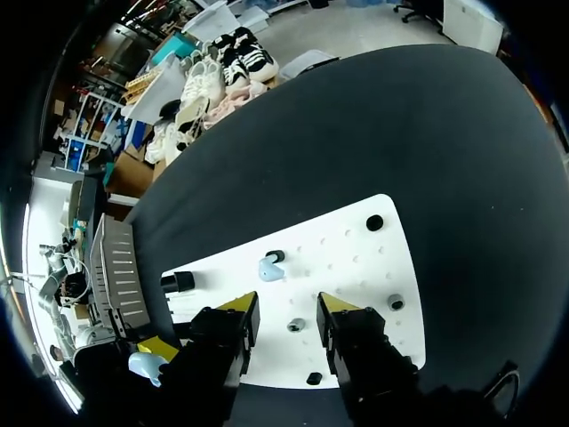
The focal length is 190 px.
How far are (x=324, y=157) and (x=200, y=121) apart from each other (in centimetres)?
55.9

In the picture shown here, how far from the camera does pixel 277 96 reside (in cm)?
18.2

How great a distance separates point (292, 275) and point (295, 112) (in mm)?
159

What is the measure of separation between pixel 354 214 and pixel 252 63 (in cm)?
65.0

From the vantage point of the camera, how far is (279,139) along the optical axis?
17.5 cm

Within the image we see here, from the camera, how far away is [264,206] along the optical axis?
173mm

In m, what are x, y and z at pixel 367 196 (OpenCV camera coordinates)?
(0.062, -0.021, 0.138)

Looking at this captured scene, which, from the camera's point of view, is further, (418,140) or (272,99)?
(272,99)

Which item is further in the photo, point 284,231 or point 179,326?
point 179,326

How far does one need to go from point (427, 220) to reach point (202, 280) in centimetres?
22.7

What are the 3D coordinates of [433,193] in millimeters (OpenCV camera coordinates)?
(115, -24, 116)

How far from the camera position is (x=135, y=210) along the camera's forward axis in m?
0.308

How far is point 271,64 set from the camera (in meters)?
0.460

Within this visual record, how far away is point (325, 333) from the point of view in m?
0.083

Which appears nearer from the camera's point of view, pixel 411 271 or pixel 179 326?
pixel 411 271

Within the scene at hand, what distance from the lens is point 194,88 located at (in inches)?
20.97

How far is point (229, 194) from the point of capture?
192 millimetres
